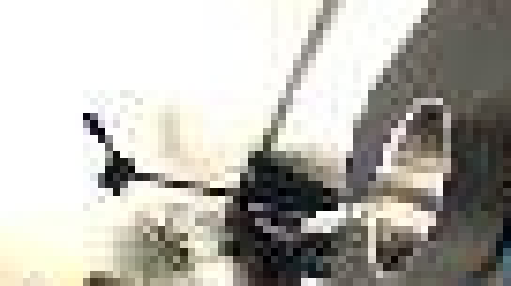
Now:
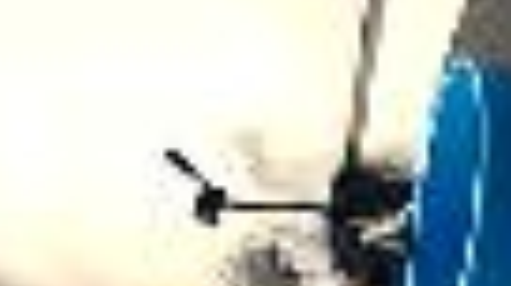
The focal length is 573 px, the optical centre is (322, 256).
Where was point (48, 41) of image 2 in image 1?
out of view
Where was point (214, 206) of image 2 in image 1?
[121, 177]
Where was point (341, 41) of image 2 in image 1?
[287, 33]
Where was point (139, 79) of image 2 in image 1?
[71, 35]
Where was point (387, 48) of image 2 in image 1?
[328, 48]
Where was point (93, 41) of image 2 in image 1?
out of view
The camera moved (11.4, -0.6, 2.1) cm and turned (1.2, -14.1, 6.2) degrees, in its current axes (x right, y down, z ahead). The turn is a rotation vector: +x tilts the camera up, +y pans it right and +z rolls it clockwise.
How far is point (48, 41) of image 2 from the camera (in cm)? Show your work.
In image 1: out of view, so can't triangulate
Estimated depth ~ 107.7 cm
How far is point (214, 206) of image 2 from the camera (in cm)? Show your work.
In image 1: (121, 177)
Lens distortion: too large to triangulate
Estimated depth ~ 148.7 cm
